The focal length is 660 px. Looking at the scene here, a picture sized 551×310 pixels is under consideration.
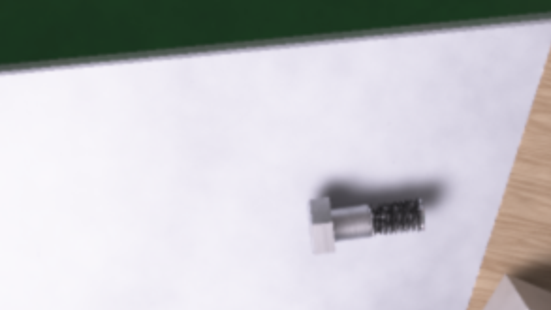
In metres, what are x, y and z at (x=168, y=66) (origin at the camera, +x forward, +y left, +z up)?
(0.372, 0.060, 0.050)

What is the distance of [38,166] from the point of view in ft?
1.287

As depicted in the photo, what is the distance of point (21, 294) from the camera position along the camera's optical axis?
0.420 meters

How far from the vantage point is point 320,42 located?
36.7 centimetres

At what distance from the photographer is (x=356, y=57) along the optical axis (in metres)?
0.368

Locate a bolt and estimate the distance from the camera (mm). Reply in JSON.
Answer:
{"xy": [360, 222], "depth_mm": 373}

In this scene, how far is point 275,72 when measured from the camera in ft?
1.219

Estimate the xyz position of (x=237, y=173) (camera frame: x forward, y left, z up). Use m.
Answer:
(0.391, 0.022, -0.011)

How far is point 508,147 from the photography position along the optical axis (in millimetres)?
383

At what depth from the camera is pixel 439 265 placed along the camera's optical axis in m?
0.408

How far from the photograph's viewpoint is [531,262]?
1.331 feet
